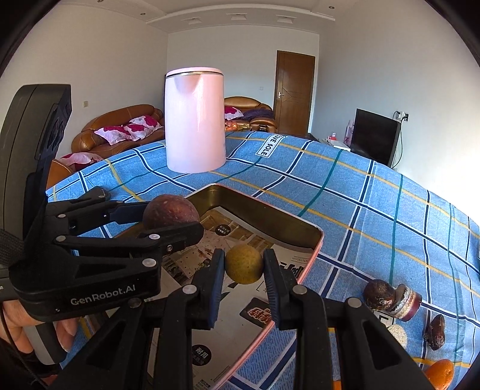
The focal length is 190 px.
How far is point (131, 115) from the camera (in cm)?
229.9
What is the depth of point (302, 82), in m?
3.342
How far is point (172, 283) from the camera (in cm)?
15.9
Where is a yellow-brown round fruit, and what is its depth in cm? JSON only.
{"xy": [244, 262], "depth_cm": 10.6}
